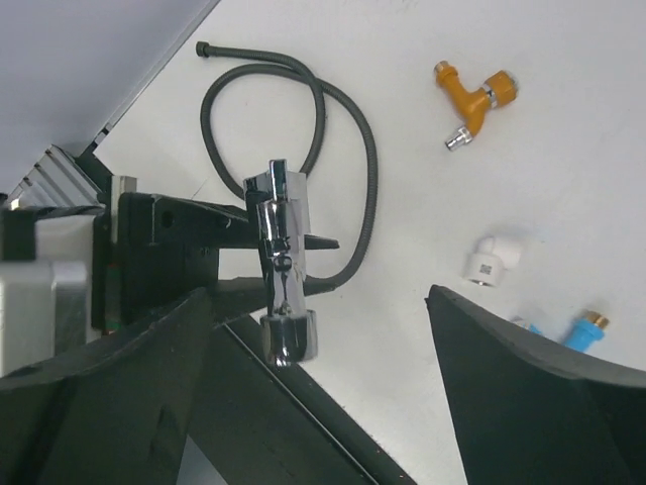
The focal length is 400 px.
1. Where would you grab the white elbow fitting, its left or right side, to pull it out toward the nearest side edge of the image?
Right.
2. If the robot must leave behind whichever item appears nearer the bottom of the photo, which of the orange faucet or the white elbow fitting does it take?
The orange faucet.
3. Suppose the orange faucet moved straight down the image without any sideways drift. Would it end up in the right half of the frame?
Yes.
4. Should a centred tool travel towards or away from the left side of the frame to grab the white elbow fitting?
Away from.
5. To get the orange faucet closer to the gripper, should someone slide it right or left in the camera image?
Left.
